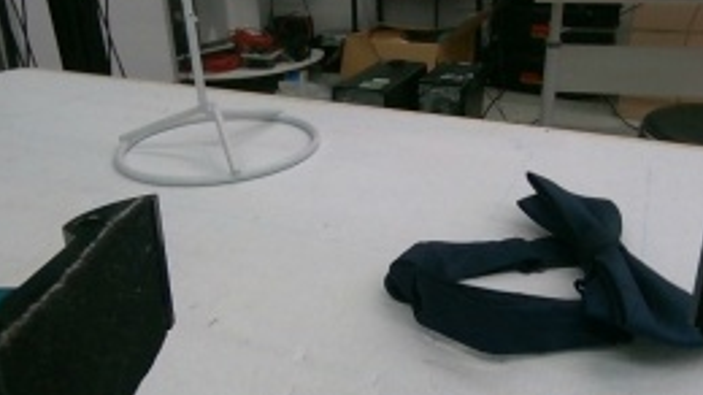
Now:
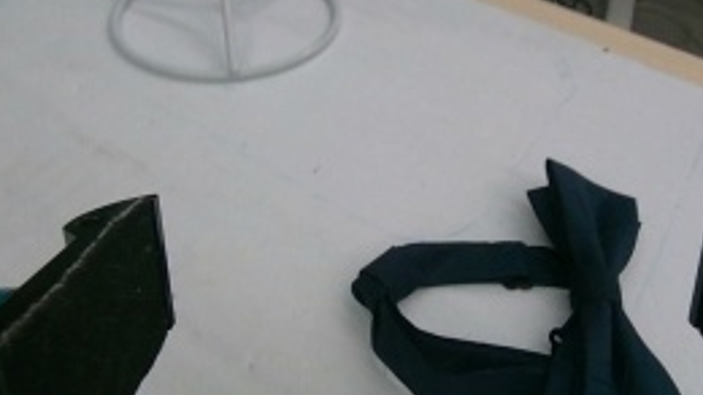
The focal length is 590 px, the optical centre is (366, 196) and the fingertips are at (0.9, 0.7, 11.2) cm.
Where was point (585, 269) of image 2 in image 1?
[587, 233]
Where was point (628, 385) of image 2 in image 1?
[657, 300]
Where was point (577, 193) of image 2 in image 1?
[563, 194]
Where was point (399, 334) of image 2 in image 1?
[441, 294]
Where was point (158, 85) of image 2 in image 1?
[166, 191]
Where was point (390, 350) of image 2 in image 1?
[435, 310]
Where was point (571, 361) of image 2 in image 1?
[601, 286]
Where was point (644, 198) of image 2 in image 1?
[618, 201]
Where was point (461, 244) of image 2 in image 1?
[473, 244]
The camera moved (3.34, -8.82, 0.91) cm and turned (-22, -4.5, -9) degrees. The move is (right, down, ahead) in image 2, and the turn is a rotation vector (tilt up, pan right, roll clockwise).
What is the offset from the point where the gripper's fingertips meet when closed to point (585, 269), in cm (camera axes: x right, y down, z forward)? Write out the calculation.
Same point in image 1: (587, 233)
Lens distortion: small
With the camera's turn undone = (587, 233) rotated by (22, 4.5, 9) degrees = (662, 40)
Parallax in y = 40 − 269 = -229 px
Pixels from centre = 40 − 196 = -156 px
Depth = (focal length × move down − pixels from centre × move ahead) / parallax = (590 × (-8.82) − (-156) × 0.91) / (-229) = (-5203.8 − (-141.96)) / (-229) = -5061.84 / (-229) = 22.1 cm
Right of the camera = (x − centre x) × depth / focal length = (585 − 366) × 22.1 / 590 = 8.2 cm
Down from the camera = (y − centre y) × depth / focal length = (269 − 196) × 22.1 / 590 = 2.7 cm
From the fingertips = (right, down, depth) − fingertips = (8.2, 2.7, 22.1) − (0.9, 0.7, 11.2) = (7.3, 2.0, 10.9) cm
Between the fingers? no
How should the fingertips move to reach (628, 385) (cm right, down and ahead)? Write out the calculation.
Same point in image 1: (657, 300)
Lens distortion: small
With the camera's turn undone = (657, 300) rotated by (22, 4.5, 9) degrees = (712, 121)
Parallax in y = 121 − 385 = -264 px
Pixels from centre = 121 − 196 = -75 px
Depth = (focal length × move down − pixels from centre × move ahead) / parallax = (590 × (-8.82) − (-75) × 0.91) / (-264) = (-5203.8 − (-68.25)) / (-264) = -5135.55 / (-264) = 19.5 cm
Right of the camera = (x − centre x) × depth / focal length = (628 − 366) × 19.5 / 590 = 8.7 cm
Down from the camera = (y − centre y) × depth / focal length = (385 − 196) × 19.5 / 590 = 6.2 cm
From the fingertips = (right, down, depth) − fingertips = (8.7, 6.2, 19.5) − (0.9, 0.7, 11.2) = (7.8, 5.5, 8.3) cm
Between the fingers? no
